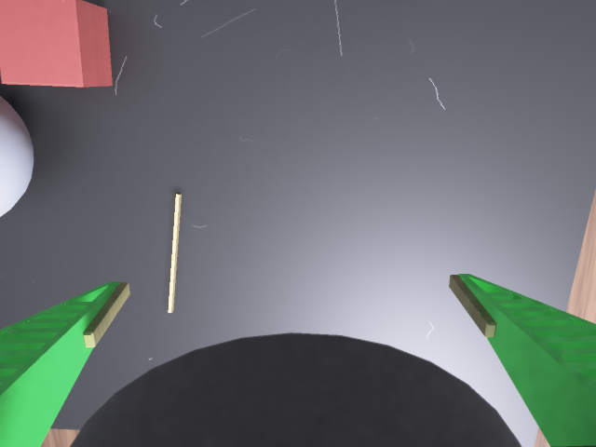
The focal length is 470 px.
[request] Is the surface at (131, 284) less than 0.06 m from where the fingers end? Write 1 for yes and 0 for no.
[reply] 0
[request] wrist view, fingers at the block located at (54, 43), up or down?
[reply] To line up on the block located at (54, 43), the camera view shows the gripper should go up.
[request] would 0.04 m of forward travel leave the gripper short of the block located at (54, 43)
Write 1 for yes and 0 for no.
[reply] 1
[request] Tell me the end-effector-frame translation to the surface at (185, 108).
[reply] My fingers reach the surface at (185, 108) once I move 0.049 m to the left, 0.039 m up and 0.109 m forward.
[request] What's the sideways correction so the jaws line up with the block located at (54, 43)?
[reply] The left-right offset of the block located at (54, 43) with respect to the end effector is 0.092 m to the left.
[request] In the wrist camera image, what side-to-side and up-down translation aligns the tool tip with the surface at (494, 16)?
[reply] You point straight at the surface at (494, 16) after moving 0.093 m to the right and 0.080 m up.
